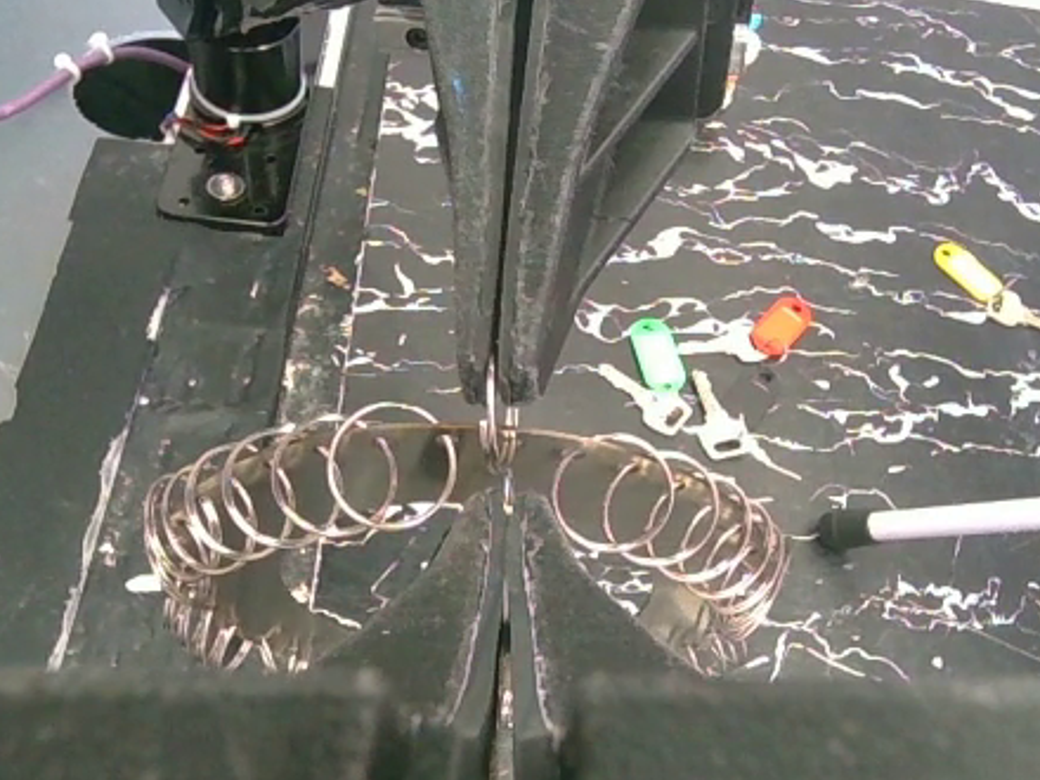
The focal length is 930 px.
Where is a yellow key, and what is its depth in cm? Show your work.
Position in the image: (956, 258)
Edges: (940, 244), (995, 299)
Apparent size = sqrt((995 - 940)**2 + (299 - 244)**2) = 78 px
Physical size ~ 4.8 cm
Depth = focal length * physical size / apparent size = 930 * 4.8 / 78 = 57.2 cm
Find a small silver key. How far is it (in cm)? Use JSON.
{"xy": [724, 440], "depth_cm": 47.8}
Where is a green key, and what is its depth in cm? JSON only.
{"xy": [663, 369], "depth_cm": 49.3}
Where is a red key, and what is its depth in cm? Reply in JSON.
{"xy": [783, 325], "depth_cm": 52.4}
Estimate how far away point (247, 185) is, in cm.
51.6
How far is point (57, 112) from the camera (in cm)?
53.1
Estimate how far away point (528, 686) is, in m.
0.075
